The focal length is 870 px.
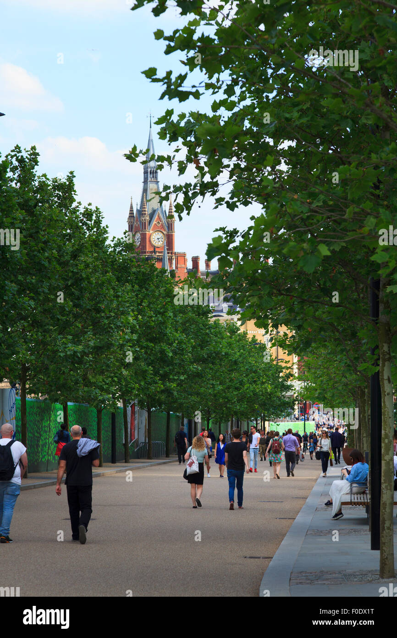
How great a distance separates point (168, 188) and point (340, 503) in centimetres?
870

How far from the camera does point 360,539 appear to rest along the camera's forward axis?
552 inches

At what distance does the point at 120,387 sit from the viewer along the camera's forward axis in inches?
1581

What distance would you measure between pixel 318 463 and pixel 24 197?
39.0 meters

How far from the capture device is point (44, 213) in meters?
27.9

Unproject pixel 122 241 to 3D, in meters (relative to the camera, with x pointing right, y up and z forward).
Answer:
(-3.90, 3.97, 44.47)

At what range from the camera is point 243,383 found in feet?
252

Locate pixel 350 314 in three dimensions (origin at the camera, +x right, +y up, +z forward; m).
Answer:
(2.00, 0.06, 11.42)

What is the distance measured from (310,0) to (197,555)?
7913 mm

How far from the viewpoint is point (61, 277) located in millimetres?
29641

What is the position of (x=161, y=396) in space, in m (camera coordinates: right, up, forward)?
(-2.15, -4.51, 50.53)

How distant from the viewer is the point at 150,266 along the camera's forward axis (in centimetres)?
5025

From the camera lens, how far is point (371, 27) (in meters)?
7.47

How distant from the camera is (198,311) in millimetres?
63562

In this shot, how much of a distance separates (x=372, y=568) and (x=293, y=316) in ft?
10.9

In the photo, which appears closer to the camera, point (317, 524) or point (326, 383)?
point (317, 524)

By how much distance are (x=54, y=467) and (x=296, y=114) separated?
29229 millimetres

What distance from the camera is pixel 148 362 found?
49.2 meters

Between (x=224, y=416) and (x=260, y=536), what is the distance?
64.6 metres

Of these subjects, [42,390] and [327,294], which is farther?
[42,390]
